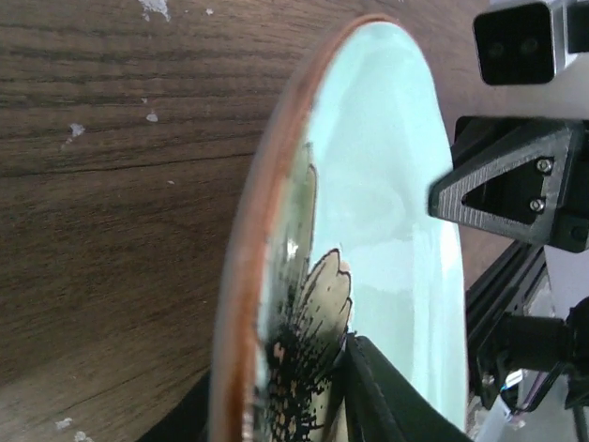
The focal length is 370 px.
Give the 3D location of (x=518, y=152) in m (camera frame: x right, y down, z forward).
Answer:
(0.108, -0.033, 0.175)

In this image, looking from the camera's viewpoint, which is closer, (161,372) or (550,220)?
(161,372)

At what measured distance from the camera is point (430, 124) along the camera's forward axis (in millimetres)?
161

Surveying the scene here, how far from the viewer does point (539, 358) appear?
398mm

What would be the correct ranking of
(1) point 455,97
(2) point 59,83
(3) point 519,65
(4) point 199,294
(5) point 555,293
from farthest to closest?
(5) point 555,293
(1) point 455,97
(3) point 519,65
(4) point 199,294
(2) point 59,83

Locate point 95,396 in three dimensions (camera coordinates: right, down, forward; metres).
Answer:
(-0.076, 0.067, 0.139)

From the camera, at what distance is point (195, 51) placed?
18.9 cm

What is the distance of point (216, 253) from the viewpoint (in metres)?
0.184

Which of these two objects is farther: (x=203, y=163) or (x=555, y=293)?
(x=555, y=293)

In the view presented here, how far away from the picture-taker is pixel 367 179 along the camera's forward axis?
0.144 meters

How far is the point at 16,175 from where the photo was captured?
0.130m

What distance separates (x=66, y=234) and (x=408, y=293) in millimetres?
154

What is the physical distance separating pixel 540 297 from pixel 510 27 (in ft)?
1.862

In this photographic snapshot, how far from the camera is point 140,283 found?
15.6cm

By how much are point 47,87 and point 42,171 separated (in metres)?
0.033

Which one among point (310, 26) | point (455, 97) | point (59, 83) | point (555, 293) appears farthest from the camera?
point (555, 293)

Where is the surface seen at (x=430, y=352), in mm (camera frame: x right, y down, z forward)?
(73, 71, 196)

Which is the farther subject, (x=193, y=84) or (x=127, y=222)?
(x=193, y=84)

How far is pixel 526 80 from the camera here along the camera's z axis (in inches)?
7.95

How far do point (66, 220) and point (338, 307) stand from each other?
0.112 m

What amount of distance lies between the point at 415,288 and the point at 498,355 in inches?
12.03

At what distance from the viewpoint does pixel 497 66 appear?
21.0 centimetres

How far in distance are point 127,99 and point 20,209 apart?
63 mm
